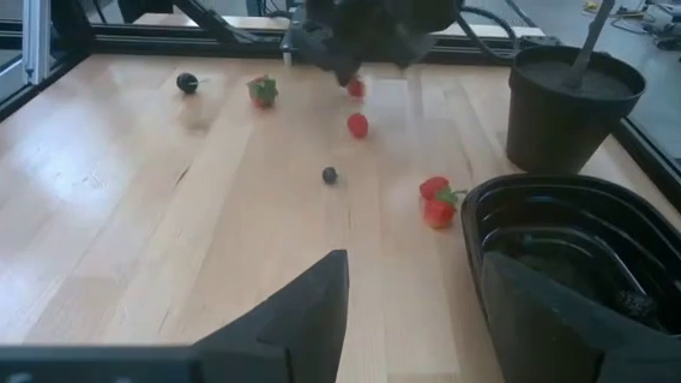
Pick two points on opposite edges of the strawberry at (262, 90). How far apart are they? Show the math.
True size: about 3.6 cm
Opposite edges: (259, 77), (267, 107)
Size in pixels = sqrt((267 - 259)^2 + (107 - 77)^2) = 31 px
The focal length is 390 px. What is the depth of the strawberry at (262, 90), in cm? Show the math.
Distance = focal length * true size / size in pixels = 390 * 3.6 / 31 = 45.3 cm
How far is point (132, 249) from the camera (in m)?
0.311
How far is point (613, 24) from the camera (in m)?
3.637
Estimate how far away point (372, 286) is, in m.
0.296
